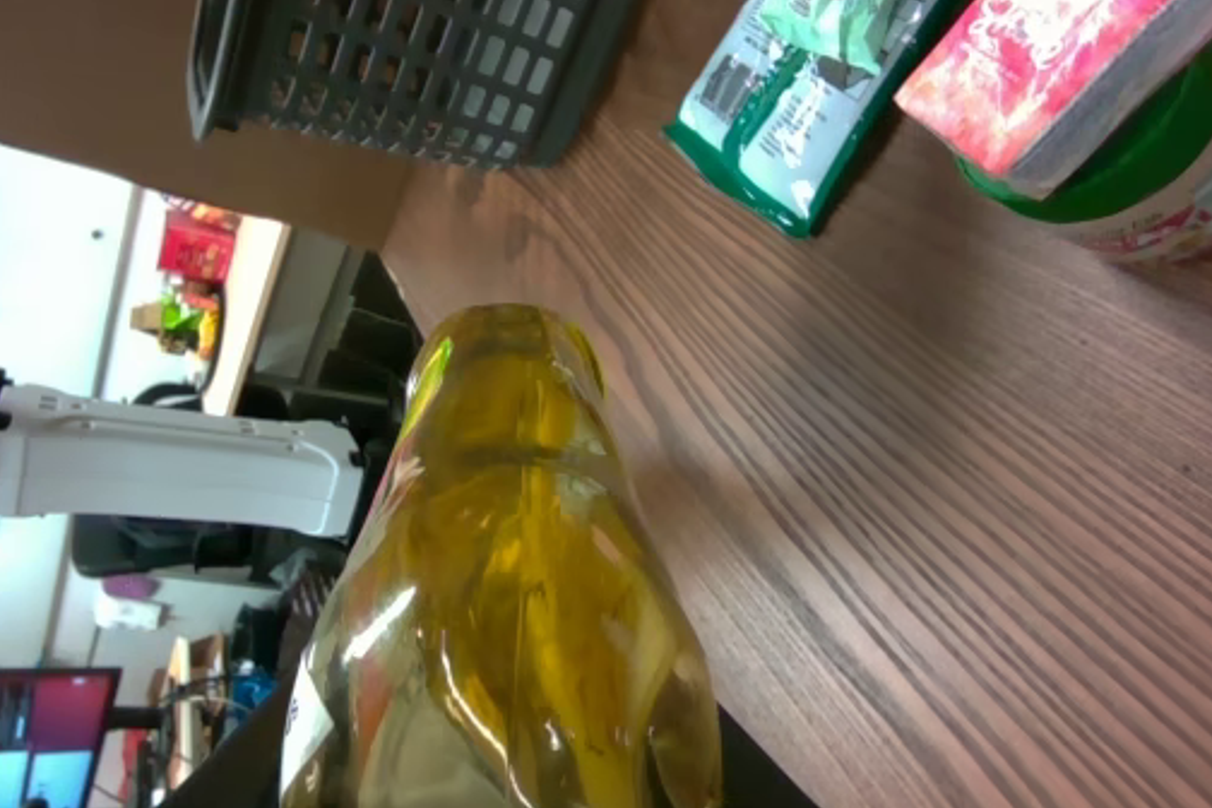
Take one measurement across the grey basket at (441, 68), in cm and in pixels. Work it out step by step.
Real size: about 35.0 cm
Opposite edges: (188, 72), (602, 72)
Size in pixels = 602 - 188 = 414 px
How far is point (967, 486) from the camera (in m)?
0.321
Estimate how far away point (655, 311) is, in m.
0.512
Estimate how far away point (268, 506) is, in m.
0.449
